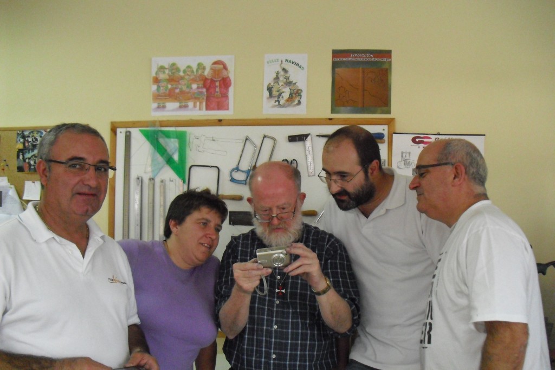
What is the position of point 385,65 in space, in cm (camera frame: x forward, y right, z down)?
(266, 70, -78)

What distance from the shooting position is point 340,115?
8.84 ft

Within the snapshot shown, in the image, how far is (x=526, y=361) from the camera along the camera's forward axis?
1.26m

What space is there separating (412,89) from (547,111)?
84 centimetres

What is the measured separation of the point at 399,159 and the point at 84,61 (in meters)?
2.35

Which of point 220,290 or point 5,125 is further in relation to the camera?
point 5,125

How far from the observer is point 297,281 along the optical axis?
6.18ft

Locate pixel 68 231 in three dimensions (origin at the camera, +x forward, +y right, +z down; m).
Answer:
(1.52, -0.78, 0.17)

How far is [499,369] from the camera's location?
1.20m

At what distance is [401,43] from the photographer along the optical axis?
2.66 metres

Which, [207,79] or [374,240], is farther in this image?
[207,79]

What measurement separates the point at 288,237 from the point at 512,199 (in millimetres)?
1578

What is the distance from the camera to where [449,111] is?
263cm

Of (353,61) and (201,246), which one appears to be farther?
(353,61)

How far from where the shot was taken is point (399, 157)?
8.63 ft

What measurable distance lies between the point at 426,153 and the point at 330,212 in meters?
0.70

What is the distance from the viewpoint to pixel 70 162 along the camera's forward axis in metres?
1.49

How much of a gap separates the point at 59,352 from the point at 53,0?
273cm

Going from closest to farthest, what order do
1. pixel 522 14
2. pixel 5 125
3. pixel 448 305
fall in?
pixel 448 305 → pixel 522 14 → pixel 5 125

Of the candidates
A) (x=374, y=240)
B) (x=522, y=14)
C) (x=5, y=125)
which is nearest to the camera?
(x=374, y=240)

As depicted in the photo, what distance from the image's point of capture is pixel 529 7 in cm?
259

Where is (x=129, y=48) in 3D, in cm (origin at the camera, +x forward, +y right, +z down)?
(294, -106, -98)

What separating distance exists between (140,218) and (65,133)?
142 centimetres
